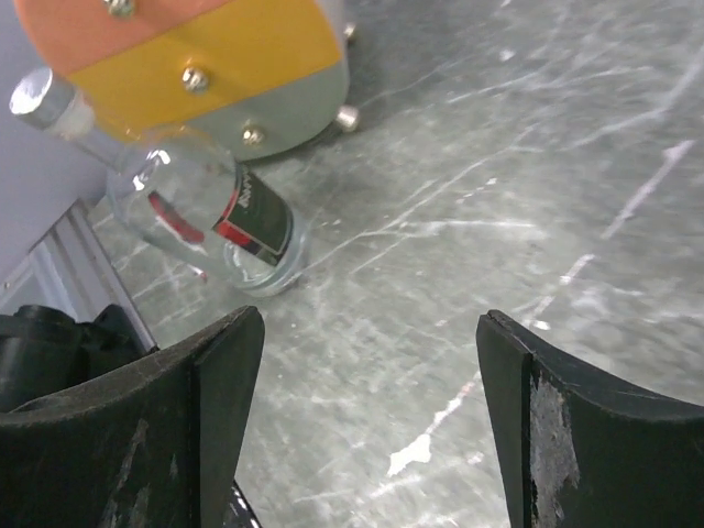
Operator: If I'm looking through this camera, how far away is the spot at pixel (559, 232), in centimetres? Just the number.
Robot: 34.9
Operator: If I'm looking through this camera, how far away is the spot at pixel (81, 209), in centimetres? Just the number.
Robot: 63.8
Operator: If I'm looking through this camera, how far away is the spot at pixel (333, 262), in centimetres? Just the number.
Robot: 43.1
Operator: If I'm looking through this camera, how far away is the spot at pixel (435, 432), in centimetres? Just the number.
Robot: 33.6
